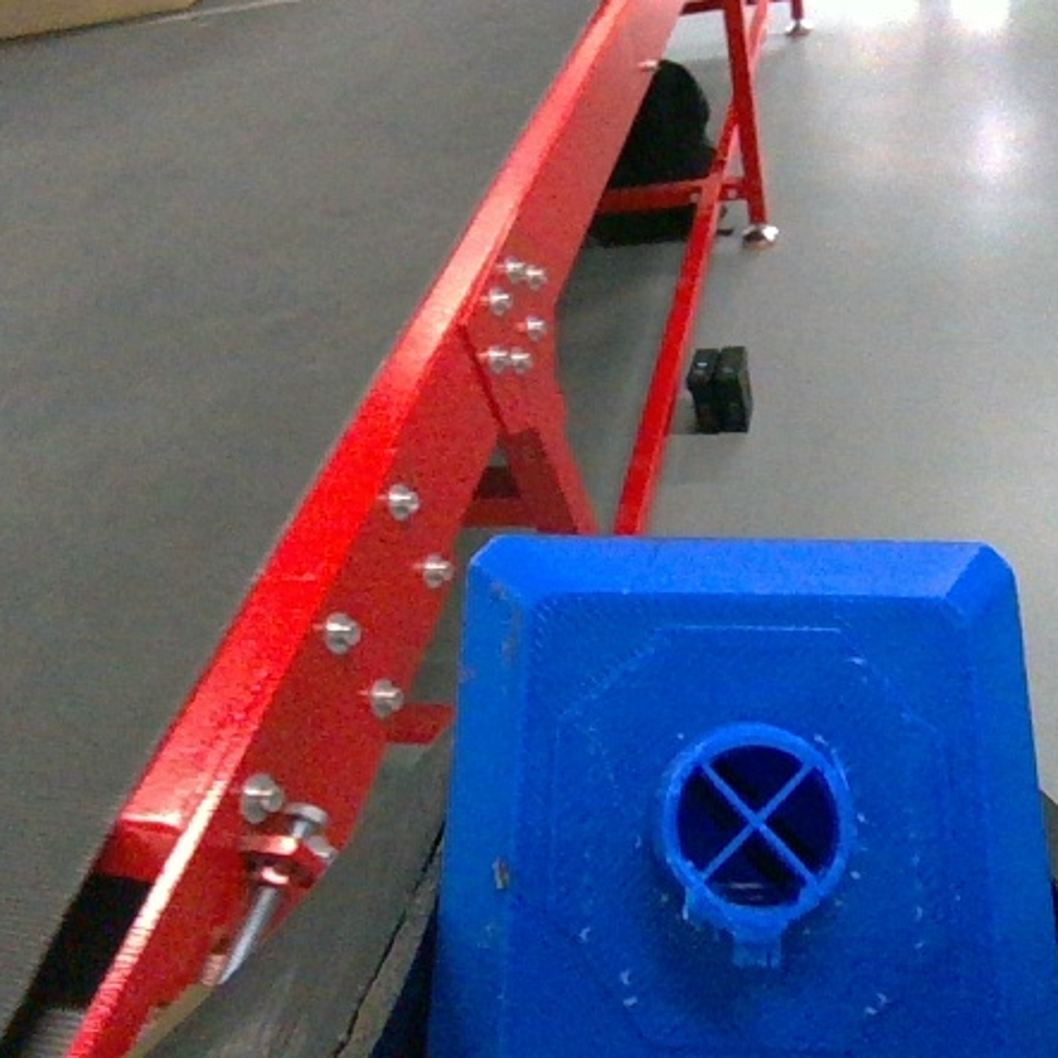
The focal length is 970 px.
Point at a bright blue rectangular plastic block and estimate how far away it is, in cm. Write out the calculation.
Location: (743, 798)
Edges: (452, 797), (1037, 797)
Size in the image = 1037 − 452 = 585 px
Real size ≈ 4.2 cm
Depth = focal length × real size ÷ size in the image = 970 × 4.2 ÷ 585 = 7.0 cm
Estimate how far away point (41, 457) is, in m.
0.599
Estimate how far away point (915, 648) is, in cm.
6.8
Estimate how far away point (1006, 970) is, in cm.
6.5
